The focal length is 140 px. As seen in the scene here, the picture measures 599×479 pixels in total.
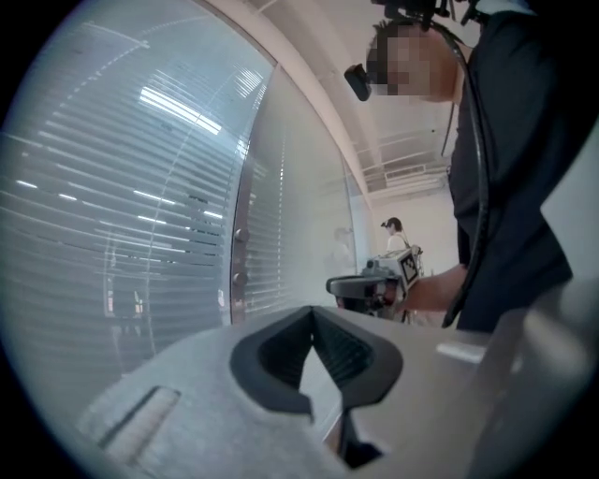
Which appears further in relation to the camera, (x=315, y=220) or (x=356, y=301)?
(x=315, y=220)

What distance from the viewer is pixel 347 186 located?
133.2cm

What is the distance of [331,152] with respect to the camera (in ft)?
3.56

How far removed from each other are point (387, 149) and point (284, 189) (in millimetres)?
2982

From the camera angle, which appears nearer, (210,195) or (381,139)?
(210,195)

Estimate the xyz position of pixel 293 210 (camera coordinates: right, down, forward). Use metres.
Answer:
(-0.037, -0.101, 0.519)

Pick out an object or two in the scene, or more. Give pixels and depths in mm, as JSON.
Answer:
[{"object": "person", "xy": [393, 230], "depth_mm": 1598}]

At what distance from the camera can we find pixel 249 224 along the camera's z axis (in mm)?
348

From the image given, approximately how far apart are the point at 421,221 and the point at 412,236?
428 mm

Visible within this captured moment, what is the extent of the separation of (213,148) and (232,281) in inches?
12.78

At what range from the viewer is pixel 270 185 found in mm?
434

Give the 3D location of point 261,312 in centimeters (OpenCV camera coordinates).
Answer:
(-10.8, 19.7, 33.3)

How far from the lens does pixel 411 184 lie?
2405 millimetres

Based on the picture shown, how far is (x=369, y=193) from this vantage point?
307.7 centimetres

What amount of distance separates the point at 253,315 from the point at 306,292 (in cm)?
24.5

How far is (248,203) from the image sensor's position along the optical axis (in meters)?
0.35

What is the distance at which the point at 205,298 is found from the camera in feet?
0.77

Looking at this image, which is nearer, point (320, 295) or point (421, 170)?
point (320, 295)
